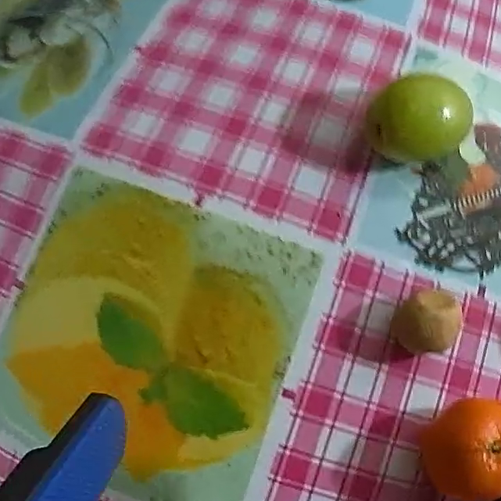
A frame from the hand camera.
Starting from the middle of the photo, should the arm slide left or right to touch the green apple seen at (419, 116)? right
Suppose another picture is butted against this photo's left edge. Is the orange seen at (470, 445) nearer that shared border than the opposite edge? no
If the camera pans left, will the green apple drift toward the middle of the frame? no
If the orange seen at (470, 445) were nudged toward the picture's centre line, which way would it travel, left or right? left
